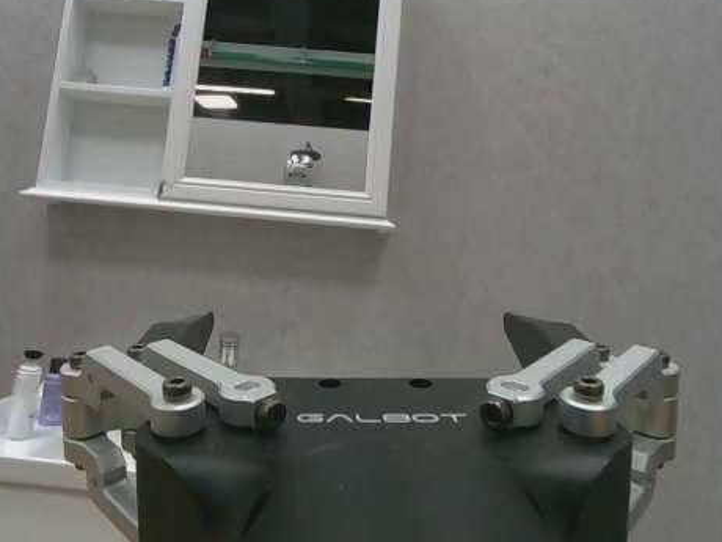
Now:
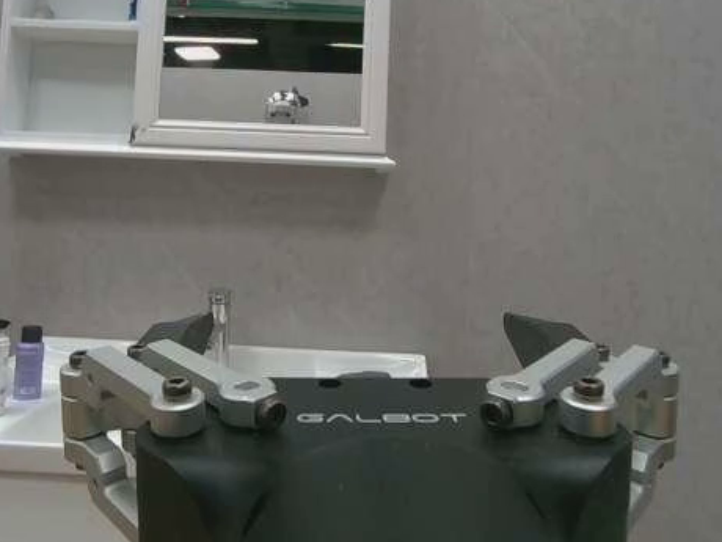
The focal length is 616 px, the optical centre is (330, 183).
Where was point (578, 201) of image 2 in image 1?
[562, 268]
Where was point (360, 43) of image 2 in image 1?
[369, 111]
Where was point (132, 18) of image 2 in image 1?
[166, 84]
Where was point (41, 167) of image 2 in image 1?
[75, 214]
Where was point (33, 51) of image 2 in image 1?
[76, 109]
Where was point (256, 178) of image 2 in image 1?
[269, 233]
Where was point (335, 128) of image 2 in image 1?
[342, 192]
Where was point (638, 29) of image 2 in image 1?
[619, 113]
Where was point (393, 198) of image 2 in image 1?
[392, 258]
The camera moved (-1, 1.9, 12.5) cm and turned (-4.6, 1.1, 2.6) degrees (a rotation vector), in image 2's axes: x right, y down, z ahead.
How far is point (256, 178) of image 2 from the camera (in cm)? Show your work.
Same point in image 1: (269, 233)
Lens distortion: small
With the camera's turn undone = (269, 233) rotated by (4.6, -1.1, -2.6) degrees = (258, 186)
Parallax in y = 186 - 178 = 8 px, too small to triangulate
Depth ≈ 121.5 cm
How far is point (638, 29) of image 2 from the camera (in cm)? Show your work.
Same point in image 1: (619, 113)
Lens distortion: small
With the camera's turn undone = (619, 113) rotated by (4.6, -1.1, -2.6) degrees = (604, 50)
Parallax in x = 604 - 638 = -34 px
Pixels from centre = 604 - 330 = 274 px
Depth = (focal length · move right - pixels from centre · move ahead) / parallax = (616 · (-1) - 274 · 12.5) / (-34) = (-616 - 3425) / (-34) = -4041 / (-34) = 118.9 cm
